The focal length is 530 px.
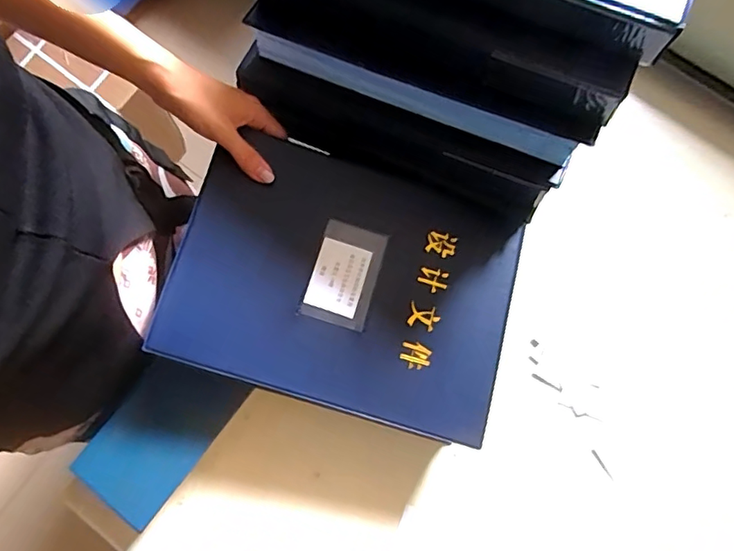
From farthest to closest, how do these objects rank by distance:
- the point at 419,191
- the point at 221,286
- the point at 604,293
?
the point at 604,293, the point at 419,191, the point at 221,286

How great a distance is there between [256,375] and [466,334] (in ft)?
0.652

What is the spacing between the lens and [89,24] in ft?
1.341

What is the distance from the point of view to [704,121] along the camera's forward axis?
2.096ft

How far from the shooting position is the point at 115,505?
1.541ft

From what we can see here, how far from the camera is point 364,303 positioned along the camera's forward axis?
0.487 meters

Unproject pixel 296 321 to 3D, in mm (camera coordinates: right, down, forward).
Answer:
(-64, 42, 472)

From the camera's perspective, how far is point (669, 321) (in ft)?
1.949

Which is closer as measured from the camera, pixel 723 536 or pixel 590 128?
pixel 590 128

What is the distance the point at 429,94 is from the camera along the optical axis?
0.443 meters

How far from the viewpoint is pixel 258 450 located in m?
0.520

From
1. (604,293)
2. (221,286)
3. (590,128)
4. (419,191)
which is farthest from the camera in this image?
(604,293)

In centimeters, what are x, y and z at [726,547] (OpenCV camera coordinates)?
(35.2, 26.9, 54.1)

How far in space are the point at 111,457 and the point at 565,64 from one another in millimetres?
514

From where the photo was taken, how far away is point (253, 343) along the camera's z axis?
462mm

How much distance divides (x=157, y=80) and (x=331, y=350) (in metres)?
0.277

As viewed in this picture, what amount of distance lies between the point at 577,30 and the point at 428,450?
1.261 feet

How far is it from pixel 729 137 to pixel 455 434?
482 mm

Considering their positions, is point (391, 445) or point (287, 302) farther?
point (391, 445)

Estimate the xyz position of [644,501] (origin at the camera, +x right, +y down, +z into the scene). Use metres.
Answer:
(0.275, 0.225, 0.542)

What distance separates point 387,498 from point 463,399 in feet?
0.427

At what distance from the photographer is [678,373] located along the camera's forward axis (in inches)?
22.95

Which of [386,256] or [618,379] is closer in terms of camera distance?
[386,256]
